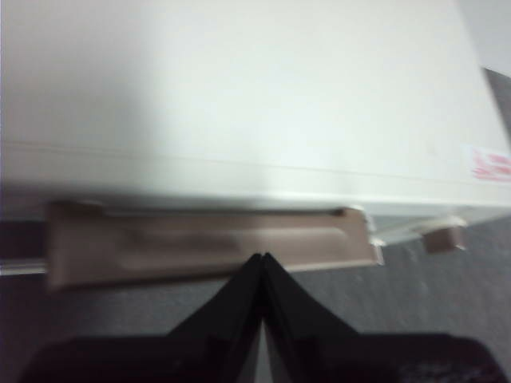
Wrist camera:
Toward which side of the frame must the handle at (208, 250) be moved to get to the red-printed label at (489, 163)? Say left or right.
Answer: right
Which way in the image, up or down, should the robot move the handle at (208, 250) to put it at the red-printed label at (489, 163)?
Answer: up
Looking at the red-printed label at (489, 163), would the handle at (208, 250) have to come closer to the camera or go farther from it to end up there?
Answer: farther
